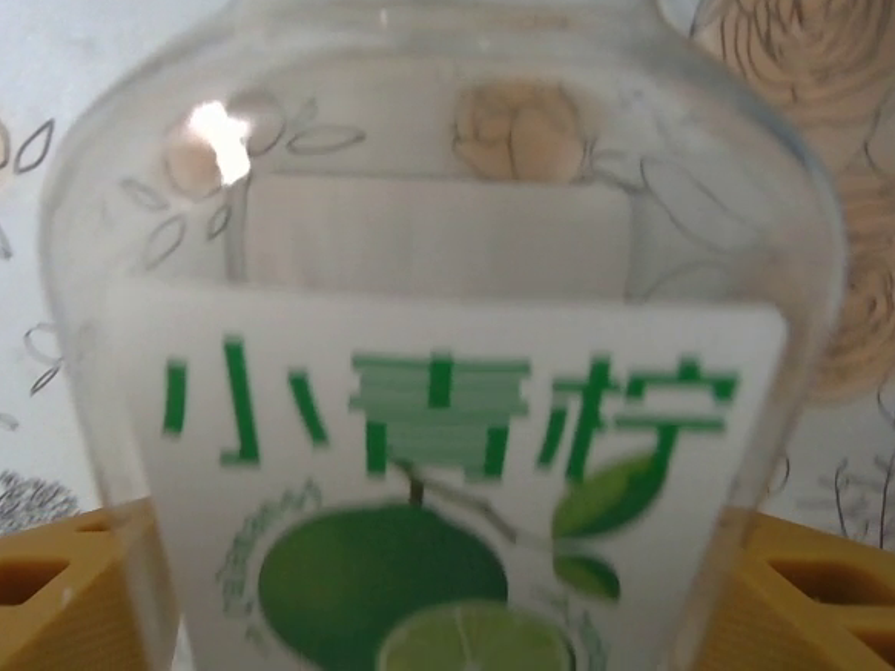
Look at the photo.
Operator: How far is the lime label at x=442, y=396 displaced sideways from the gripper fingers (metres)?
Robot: That's 0.002 meters right.
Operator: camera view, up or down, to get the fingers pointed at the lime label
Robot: Up in the wrist-cam view.
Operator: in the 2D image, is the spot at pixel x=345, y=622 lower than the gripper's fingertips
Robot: Yes.
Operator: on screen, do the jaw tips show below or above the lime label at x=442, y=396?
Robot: In the photo, the jaw tips are below the lime label at x=442, y=396.
